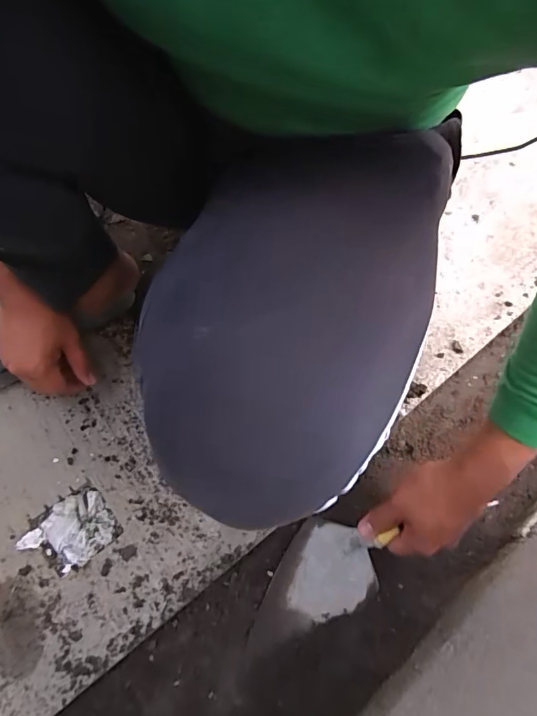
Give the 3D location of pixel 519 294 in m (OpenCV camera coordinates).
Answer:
(0.401, -0.107, 0.723)

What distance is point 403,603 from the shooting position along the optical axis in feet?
1.820

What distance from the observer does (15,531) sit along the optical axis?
517 mm

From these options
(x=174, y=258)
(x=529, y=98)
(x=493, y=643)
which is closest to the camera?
(x=174, y=258)

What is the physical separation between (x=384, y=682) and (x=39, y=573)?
397 millimetres

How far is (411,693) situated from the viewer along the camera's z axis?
45.7cm

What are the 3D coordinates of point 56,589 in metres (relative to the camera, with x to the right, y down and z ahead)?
(-0.240, 0.256, 0.501)

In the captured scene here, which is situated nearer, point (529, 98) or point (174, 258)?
point (174, 258)

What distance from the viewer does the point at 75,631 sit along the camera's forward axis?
1.604ft

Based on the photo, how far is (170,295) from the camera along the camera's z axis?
26.7 cm

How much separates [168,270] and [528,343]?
32.4 cm

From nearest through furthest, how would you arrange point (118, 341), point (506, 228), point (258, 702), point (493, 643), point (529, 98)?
point (493, 643) < point (258, 702) < point (118, 341) < point (506, 228) < point (529, 98)

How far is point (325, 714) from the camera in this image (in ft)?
1.626

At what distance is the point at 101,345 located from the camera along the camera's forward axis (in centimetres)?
61.0

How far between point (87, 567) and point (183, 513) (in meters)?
0.120

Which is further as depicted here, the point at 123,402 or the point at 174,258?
the point at 123,402

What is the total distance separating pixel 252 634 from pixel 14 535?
298mm

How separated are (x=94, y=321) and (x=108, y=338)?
0.057 metres

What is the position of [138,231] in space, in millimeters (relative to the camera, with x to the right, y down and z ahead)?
(-222, -216, 720)

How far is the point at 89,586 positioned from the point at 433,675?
14.45 inches

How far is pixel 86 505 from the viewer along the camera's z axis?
54.0 cm

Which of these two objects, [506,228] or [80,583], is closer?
[80,583]

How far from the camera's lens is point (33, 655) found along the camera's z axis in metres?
0.477
